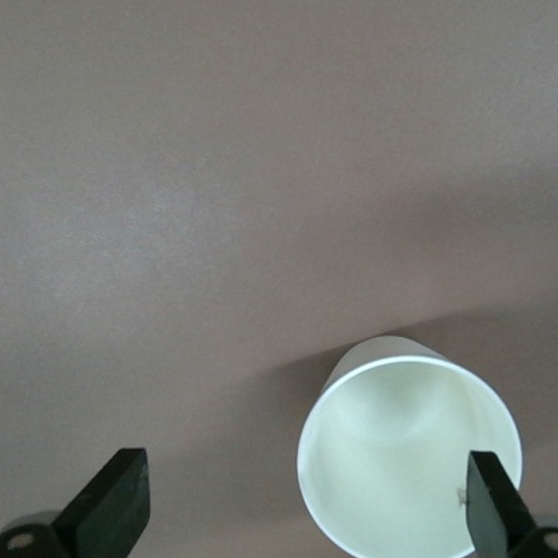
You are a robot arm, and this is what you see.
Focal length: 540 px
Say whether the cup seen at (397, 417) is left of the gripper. No.
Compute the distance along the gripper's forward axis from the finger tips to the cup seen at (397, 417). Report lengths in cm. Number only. 10.1
